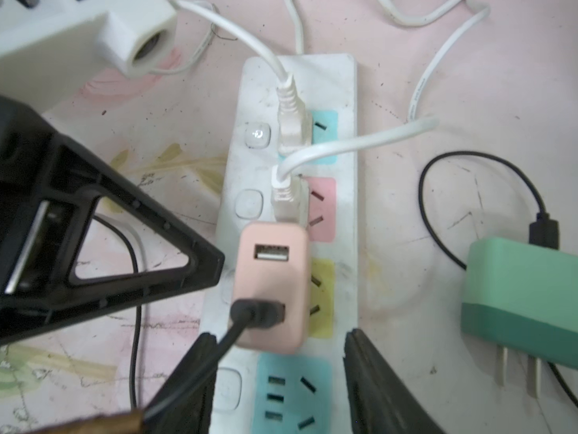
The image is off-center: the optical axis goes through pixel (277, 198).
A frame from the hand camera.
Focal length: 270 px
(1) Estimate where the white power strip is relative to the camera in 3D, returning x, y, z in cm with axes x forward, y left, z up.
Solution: (14.1, -3.8, -0.6)
